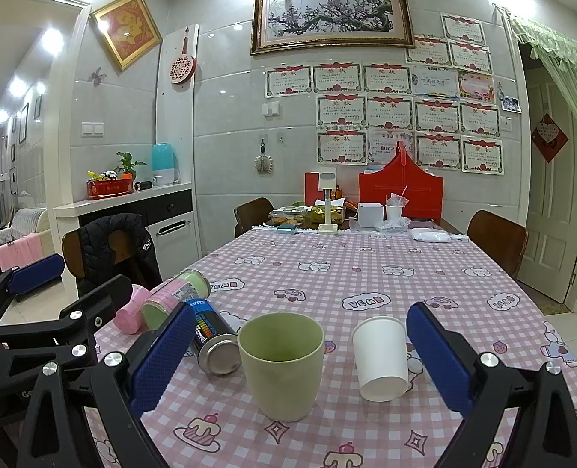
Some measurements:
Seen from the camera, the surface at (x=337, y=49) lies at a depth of 122.9 cm.
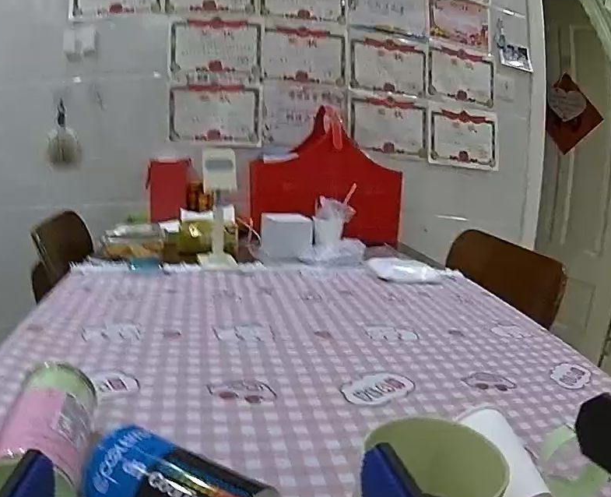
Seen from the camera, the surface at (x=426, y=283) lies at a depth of 96.8 cm.
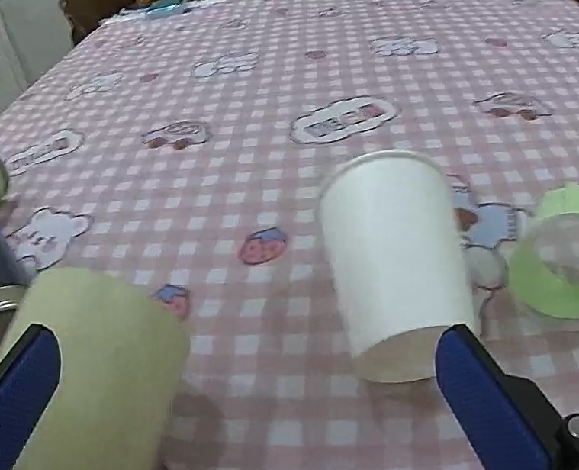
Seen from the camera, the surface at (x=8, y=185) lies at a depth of 36.5 cm.
